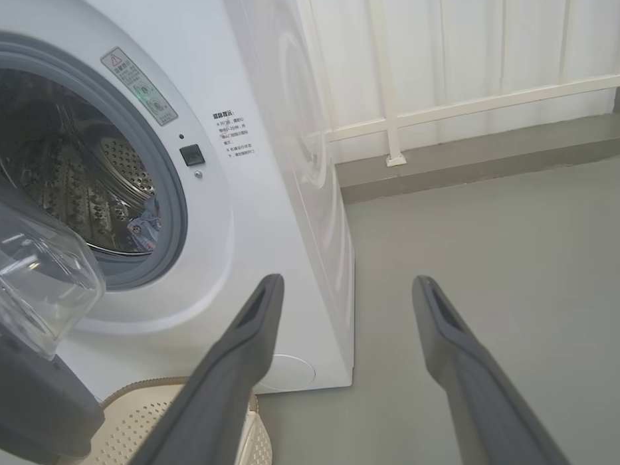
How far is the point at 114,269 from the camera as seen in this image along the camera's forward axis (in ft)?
1.635

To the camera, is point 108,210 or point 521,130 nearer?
point 108,210

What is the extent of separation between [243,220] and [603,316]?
635mm

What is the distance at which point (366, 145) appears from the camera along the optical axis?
3.862ft

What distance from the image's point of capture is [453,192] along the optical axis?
1.049 m

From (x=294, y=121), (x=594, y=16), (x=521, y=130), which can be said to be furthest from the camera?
(x=521, y=130)

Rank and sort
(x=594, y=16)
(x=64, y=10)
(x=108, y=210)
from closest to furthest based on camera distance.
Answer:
(x=64, y=10) → (x=108, y=210) → (x=594, y=16)

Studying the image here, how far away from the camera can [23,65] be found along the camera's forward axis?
1.080 ft

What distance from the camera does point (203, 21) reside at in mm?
280

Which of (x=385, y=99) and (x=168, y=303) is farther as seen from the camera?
(x=385, y=99)

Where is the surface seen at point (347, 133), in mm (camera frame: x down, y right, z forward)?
(-335, 129, 1089)

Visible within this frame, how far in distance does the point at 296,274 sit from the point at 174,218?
0.164m

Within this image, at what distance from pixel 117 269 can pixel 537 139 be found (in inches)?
49.65

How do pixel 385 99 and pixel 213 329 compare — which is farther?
pixel 385 99

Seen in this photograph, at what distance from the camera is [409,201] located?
3.498 feet

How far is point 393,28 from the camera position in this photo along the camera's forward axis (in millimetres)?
949

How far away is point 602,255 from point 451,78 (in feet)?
2.247

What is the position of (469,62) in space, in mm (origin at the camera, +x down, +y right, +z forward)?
(-538, 503, 974)

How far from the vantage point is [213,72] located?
301 millimetres

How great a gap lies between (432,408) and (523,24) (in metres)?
1.087

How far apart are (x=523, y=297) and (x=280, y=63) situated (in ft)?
2.016

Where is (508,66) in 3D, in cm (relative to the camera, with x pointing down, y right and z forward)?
(-53.0, 63.2, 96.7)

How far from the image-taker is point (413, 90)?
103.8 centimetres
